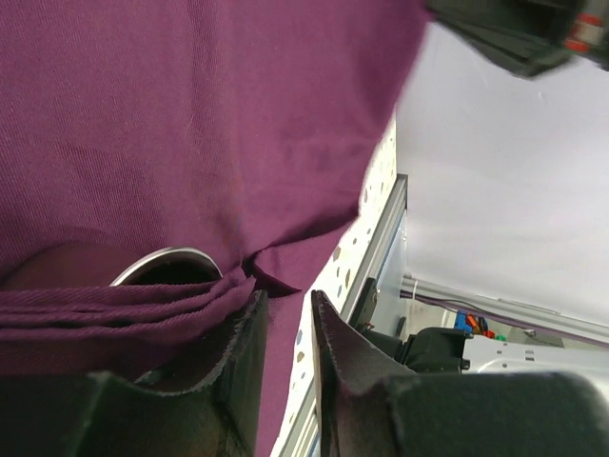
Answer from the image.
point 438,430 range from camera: 3.1cm
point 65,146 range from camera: 11.5cm
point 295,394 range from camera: 36.6cm
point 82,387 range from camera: 3.4cm
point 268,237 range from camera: 24.2cm
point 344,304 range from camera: 46.4cm
